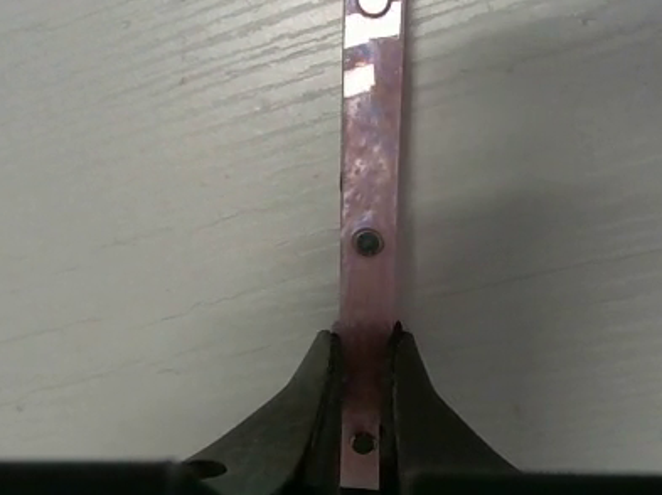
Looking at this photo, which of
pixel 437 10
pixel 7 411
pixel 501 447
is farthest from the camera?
pixel 7 411

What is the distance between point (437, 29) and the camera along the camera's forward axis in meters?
0.130

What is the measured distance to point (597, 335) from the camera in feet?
0.455

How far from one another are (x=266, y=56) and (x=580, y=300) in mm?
84

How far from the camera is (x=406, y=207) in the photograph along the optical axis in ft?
0.461

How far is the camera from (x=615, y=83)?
0.409ft

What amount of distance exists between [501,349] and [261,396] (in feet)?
0.193

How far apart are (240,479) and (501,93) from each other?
0.092 m

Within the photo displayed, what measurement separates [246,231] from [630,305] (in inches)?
3.37

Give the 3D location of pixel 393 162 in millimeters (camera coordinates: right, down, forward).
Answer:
(13, -17, 132)

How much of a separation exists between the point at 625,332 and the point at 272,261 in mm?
80

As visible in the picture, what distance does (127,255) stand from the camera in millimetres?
158

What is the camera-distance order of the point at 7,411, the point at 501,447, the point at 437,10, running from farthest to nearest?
the point at 7,411, the point at 501,447, the point at 437,10

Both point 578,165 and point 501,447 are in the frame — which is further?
point 501,447

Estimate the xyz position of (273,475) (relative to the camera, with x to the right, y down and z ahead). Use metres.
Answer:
(-0.006, 0.025, 0.072)

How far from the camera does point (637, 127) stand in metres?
0.126

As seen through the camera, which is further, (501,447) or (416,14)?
(501,447)

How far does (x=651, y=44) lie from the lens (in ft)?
0.398

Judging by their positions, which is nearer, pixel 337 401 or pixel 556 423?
pixel 337 401

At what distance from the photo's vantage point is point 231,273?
0.154 meters

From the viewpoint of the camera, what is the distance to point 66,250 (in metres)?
0.161

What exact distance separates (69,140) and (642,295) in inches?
5.11

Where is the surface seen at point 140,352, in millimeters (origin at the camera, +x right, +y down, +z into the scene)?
(-46, 26, 165)
